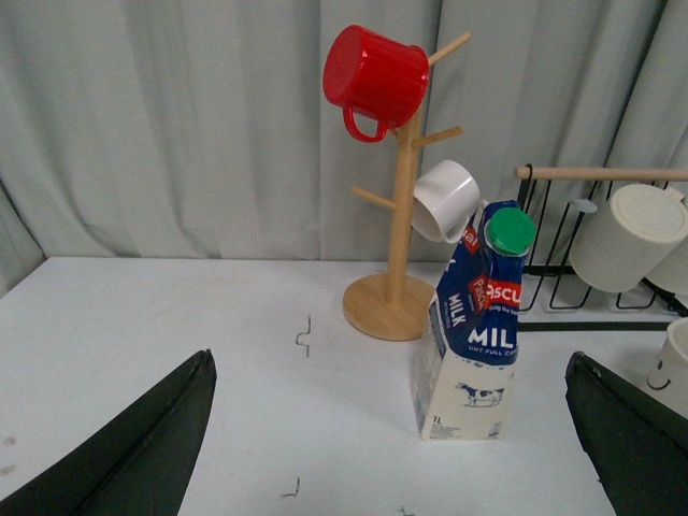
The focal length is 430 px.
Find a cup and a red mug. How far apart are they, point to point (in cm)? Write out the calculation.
Cup: at (447, 192), depth: about 45.6 cm
Red mug: at (376, 75), depth: about 33.9 cm
Difference across the image: about 11.2 cm
Depth difference = 45.6 - 33.9 = 11.7 cm
Distance = sqrt(difference across the image^2 + depth difference^2) = sqrt(11.2^2 + 11.7^2) = 16.2 cm
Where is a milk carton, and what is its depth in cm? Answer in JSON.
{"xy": [464, 368], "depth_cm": 30.9}
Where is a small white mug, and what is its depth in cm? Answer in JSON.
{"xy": [664, 384], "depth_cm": 37.1}
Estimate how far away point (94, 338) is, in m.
0.485
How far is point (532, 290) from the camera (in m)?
0.569
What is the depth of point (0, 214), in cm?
54.1
